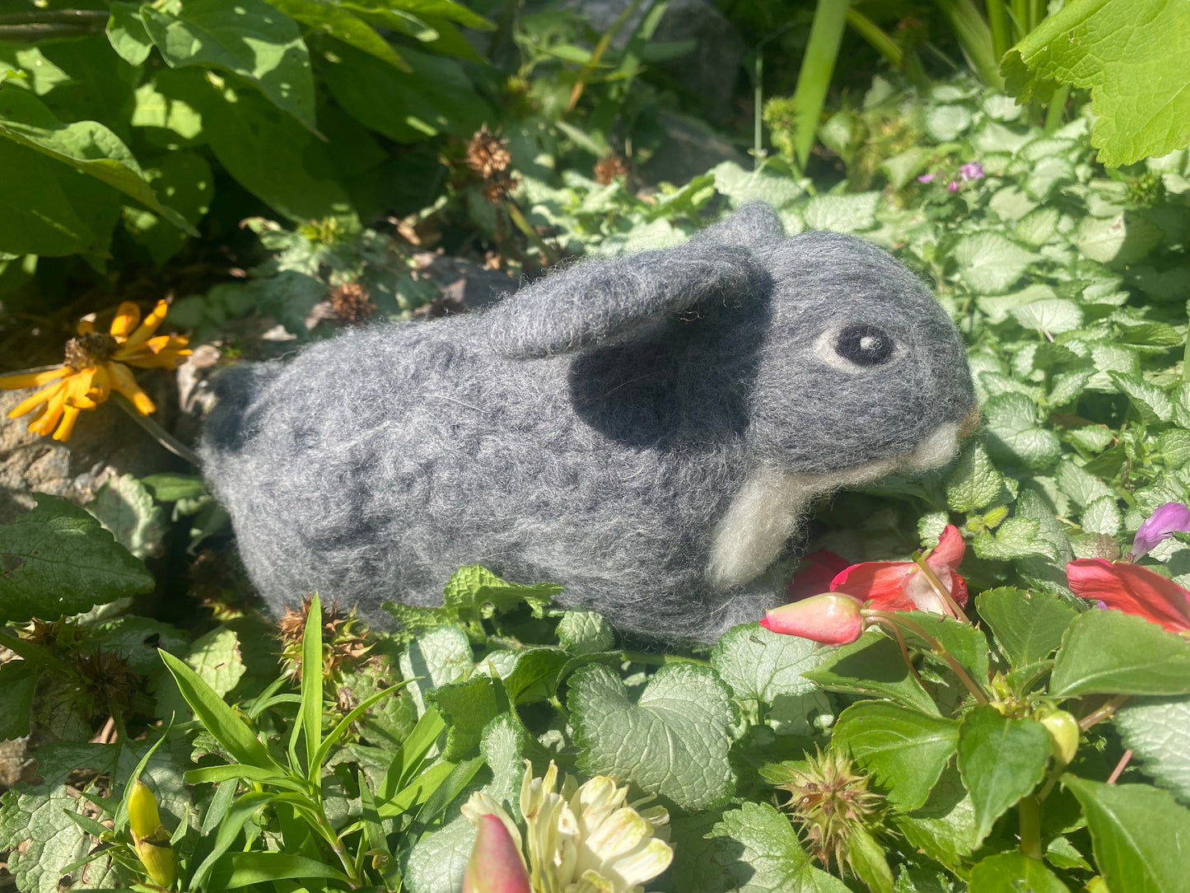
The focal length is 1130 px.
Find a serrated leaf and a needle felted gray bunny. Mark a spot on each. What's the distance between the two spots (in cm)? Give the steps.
Serrated leaf: pixel (655, 731), depth: about 25.3 cm
Needle felted gray bunny: pixel (595, 430), depth: about 28.2 cm
Difference across the image: about 6.9 cm
Depth difference = 28.2 - 25.3 = 2.9 cm
Total distance = sqrt(difference across the image^2 + depth difference^2) = sqrt(6.9^2 + 2.9^2) = 7.5 cm
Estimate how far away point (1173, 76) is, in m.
0.302
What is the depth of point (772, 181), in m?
0.412
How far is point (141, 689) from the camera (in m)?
0.309
